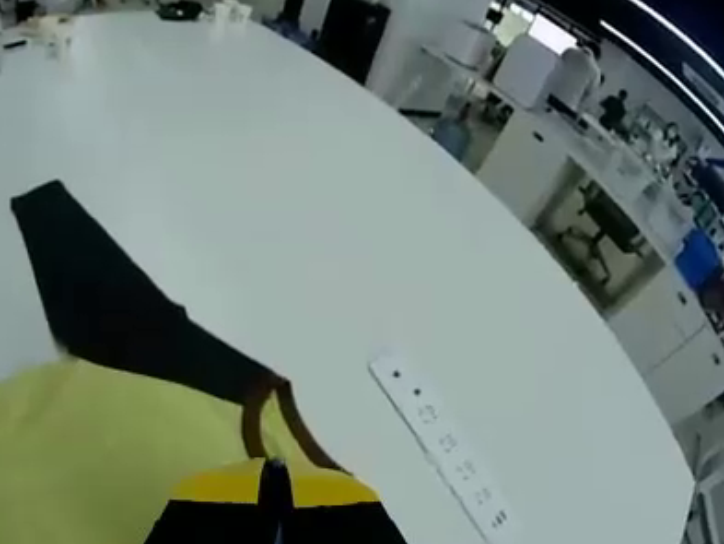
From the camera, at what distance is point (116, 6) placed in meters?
3.453

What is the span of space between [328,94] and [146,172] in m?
0.591

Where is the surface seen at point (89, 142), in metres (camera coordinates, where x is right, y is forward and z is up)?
(-0.449, 0.520, 0.232)

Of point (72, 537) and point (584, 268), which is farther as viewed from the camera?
point (584, 268)

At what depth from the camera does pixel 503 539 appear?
1.188 feet

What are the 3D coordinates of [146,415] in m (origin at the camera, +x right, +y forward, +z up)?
(-0.196, 0.305, -0.135)

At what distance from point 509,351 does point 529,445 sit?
151 millimetres

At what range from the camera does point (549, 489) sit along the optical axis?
1.414 ft

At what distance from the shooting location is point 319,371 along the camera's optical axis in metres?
0.421

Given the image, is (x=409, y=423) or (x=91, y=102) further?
(x=91, y=102)

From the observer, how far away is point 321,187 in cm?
65.1

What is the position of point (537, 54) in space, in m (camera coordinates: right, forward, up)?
(1.052, 1.799, 1.202)

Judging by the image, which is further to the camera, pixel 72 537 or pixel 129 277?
pixel 129 277

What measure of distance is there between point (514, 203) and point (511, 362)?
186.5cm

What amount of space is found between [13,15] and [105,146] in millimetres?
4830

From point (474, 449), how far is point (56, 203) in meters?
0.645

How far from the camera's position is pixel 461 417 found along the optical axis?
0.454 meters

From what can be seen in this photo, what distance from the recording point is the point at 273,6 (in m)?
4.318

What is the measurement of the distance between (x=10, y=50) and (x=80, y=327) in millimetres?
1109

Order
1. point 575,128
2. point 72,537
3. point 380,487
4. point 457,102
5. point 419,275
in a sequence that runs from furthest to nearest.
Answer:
point 457,102 > point 575,128 > point 419,275 > point 380,487 > point 72,537

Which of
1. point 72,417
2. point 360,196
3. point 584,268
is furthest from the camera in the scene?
point 584,268

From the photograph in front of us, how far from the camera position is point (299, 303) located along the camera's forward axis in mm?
472

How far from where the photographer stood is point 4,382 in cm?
25.1
